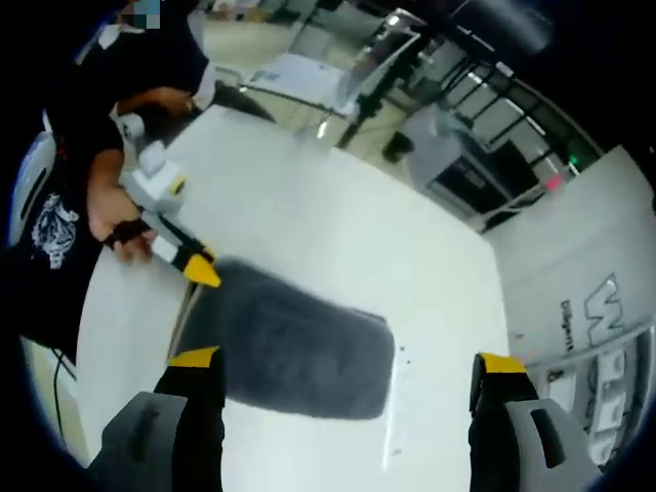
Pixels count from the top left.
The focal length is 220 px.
Operator: Camera-wise, the spot at 498,310 or the spot at 290,434, which is closer?
Robot: Pretty sure it's the spot at 290,434.
Operator: Give the 3D distance separating the spot at 498,310 and the spot at 508,235. A rough figure will do.
Robot: roughly 1.99 metres
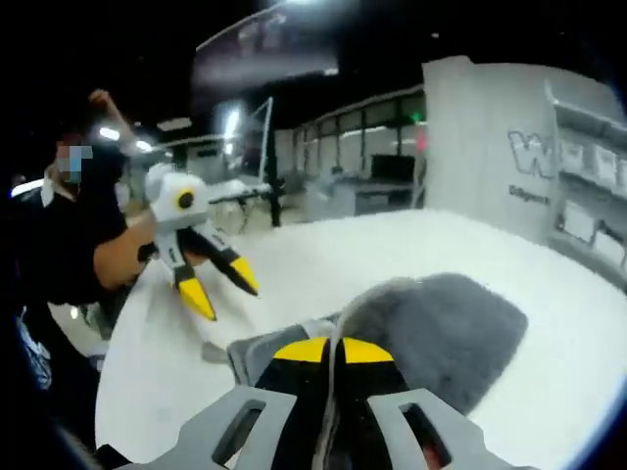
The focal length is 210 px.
Operator: Camera-wise, the spot at 353,179 or the spot at 398,156, which is closer?
Robot: Pretty sure it's the spot at 353,179.
Operator: Give the 3D distance separating the spot at 398,156 and the spot at 485,161. A rough figure will do.
Robot: roughly 1.53 metres
